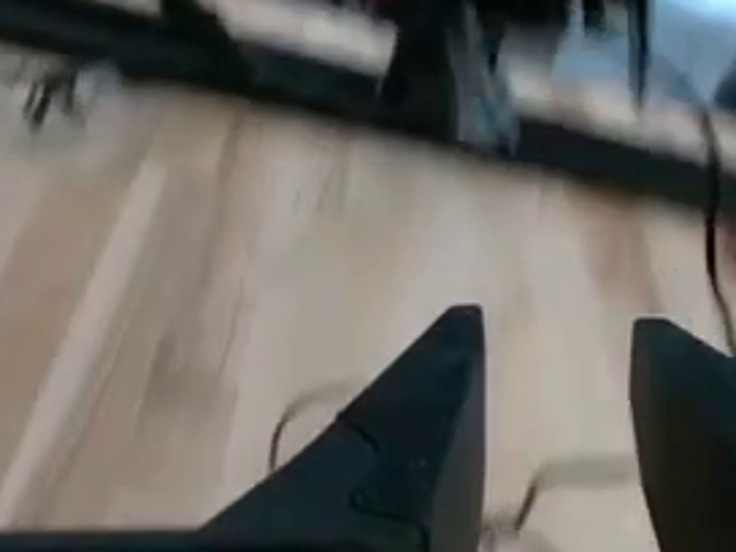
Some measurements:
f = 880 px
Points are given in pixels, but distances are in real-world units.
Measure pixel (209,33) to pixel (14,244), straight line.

21.1 cm

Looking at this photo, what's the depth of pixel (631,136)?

74.6 cm

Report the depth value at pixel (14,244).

49.7 cm

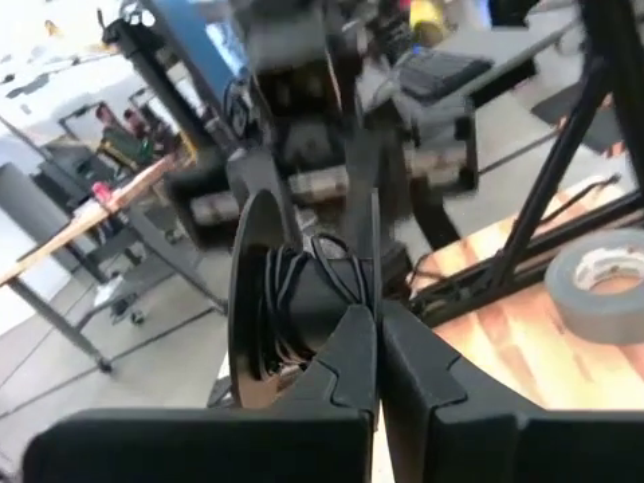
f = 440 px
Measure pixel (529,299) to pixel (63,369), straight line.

398.3 cm

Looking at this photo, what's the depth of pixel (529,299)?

56.2 cm

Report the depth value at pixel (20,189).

461.8 cm

